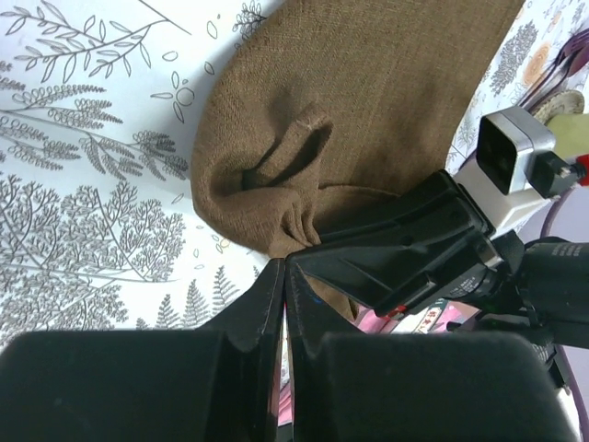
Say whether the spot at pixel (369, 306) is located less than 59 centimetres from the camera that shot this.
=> yes
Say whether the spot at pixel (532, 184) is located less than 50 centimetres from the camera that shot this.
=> yes
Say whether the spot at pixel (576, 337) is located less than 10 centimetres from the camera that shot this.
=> no
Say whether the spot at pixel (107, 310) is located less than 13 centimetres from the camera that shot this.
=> no
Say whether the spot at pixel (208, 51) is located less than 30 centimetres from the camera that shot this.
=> yes
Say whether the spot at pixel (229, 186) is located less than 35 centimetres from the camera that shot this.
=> yes
